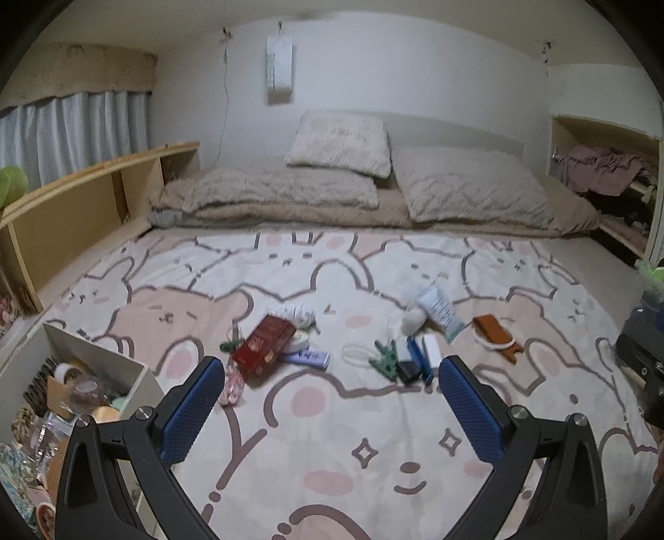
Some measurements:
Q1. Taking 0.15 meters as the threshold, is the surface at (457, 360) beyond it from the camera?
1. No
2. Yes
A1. 1. No

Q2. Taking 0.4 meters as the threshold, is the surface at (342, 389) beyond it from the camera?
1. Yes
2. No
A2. 2. No

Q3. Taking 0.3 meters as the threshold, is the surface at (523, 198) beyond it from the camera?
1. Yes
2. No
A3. 1. Yes

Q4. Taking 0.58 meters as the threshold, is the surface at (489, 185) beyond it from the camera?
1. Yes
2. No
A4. 1. Yes

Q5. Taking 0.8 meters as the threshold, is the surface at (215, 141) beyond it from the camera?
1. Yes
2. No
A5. 1. Yes

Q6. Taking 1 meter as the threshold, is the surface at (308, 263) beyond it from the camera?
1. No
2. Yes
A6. 1. No

